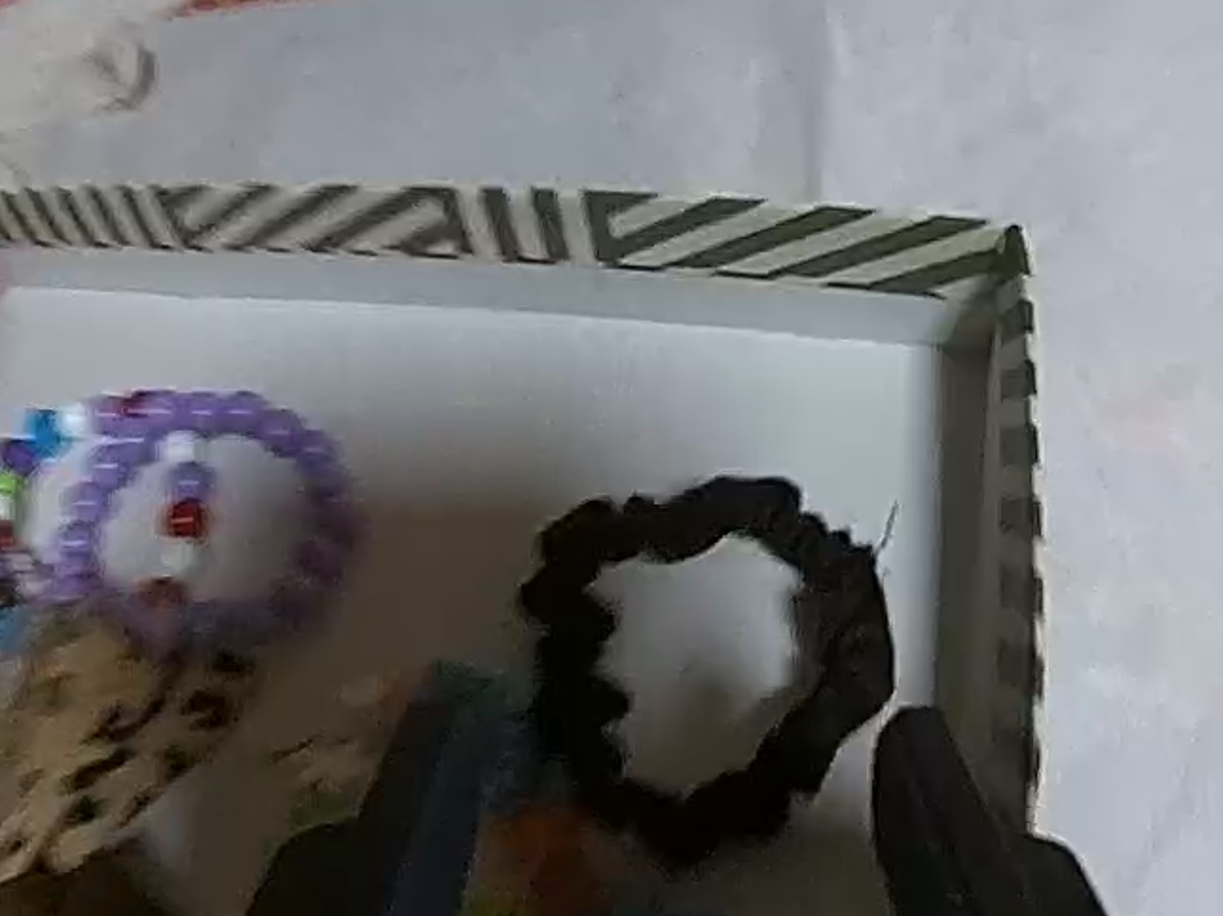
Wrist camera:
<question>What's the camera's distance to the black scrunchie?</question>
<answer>approx. 19.1 centimeters</answer>
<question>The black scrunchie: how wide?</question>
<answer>approx. 6.1 centimeters</answer>
